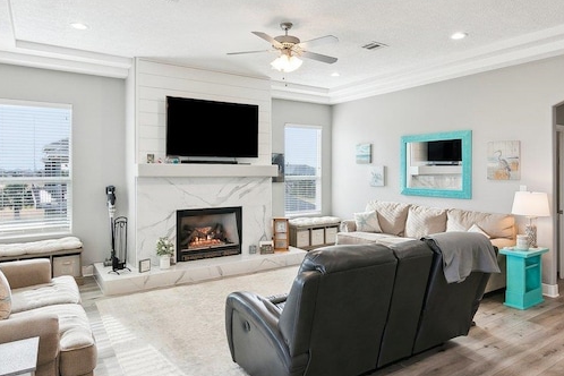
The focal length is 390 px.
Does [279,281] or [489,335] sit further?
[279,281]

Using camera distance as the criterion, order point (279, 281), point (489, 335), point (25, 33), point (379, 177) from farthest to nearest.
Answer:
point (379, 177), point (279, 281), point (25, 33), point (489, 335)

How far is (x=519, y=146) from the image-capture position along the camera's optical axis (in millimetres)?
4976

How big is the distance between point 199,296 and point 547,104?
4.82m

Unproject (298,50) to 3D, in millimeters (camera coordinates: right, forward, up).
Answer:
(177, 4143, 1477)

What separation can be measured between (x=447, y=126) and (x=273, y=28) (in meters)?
3.18

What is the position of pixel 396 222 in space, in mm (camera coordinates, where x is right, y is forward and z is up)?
(1829, 6246, -544)

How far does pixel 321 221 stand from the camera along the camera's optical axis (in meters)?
7.42

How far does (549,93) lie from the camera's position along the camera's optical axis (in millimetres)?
4677

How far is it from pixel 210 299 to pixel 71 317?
2.02 metres

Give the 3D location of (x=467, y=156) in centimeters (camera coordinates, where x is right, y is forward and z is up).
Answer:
(266, 559, 45)

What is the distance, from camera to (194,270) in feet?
17.9

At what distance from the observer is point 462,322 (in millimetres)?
3280

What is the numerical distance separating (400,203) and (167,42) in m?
4.34

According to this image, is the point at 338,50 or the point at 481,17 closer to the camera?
the point at 481,17

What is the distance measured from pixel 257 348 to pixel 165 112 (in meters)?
3.80

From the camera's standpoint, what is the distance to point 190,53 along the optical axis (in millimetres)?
5089

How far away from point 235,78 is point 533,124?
13.7ft

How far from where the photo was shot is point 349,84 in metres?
6.98

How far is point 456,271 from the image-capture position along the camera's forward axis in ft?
9.27

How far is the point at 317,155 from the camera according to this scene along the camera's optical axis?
26.3 feet

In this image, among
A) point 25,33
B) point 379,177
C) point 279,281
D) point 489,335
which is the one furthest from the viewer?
point 379,177

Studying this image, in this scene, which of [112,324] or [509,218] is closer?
[112,324]
